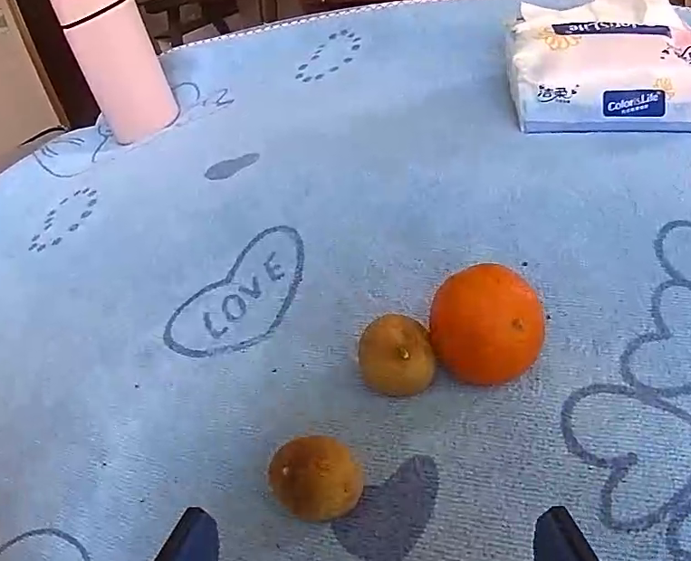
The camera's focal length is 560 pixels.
Estimate the camera's range to the brown fruit located at (317, 477). Roughly is fine.
Answer: ~149 millimeters
Estimate the camera's range to the spot at pixel (557, 281). Roughly is fine.
Answer: ~208 millimeters
Estimate the camera's range to the pink flask located at (116, 54). Roughly is fine.
Answer: ~413 millimeters
Estimate the camera's range to the tissue pack located at (619, 77). Roughly is fine.
Answer: ~262 millimeters
Estimate the camera's range to the spot at pixel (405, 147). Roughly is fine.
Answer: ~312 millimeters
Estimate the camera's range to the orange located at (487, 323). Roughly is fine.
Answer: ~167 millimeters
